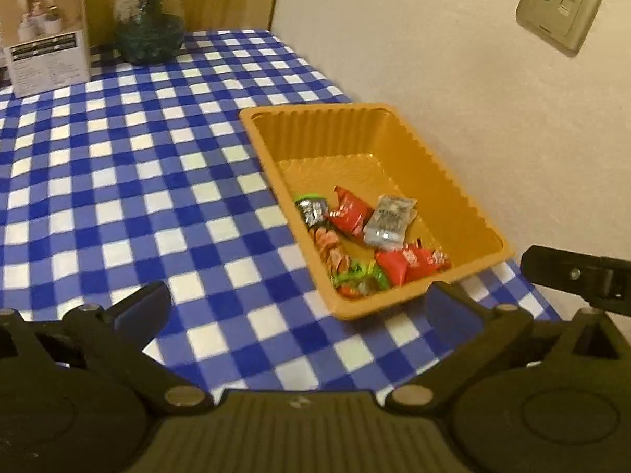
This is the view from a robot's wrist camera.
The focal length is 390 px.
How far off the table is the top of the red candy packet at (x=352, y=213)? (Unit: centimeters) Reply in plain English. Measured up from the table, the highest point of the red candy packet at (x=352, y=213) is at 3 cm.
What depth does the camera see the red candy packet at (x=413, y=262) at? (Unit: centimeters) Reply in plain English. Looking through the camera, the red candy packet at (x=413, y=262) is about 34 cm away.
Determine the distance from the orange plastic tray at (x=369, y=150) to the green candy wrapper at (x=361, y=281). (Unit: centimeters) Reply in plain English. Between the orange plastic tray at (x=369, y=150) and the green candy wrapper at (x=361, y=281), the distance is 23 cm.
